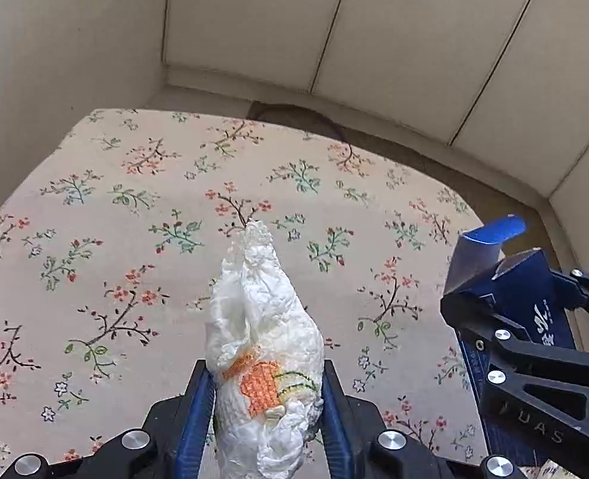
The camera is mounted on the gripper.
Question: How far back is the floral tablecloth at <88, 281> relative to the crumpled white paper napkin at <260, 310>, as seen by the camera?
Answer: 4.6 in

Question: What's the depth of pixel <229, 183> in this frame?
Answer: 12.0 in

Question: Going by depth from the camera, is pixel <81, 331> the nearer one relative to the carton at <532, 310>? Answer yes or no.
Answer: No

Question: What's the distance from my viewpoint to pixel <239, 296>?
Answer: 4.2 in

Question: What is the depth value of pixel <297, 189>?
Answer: 12.6 in

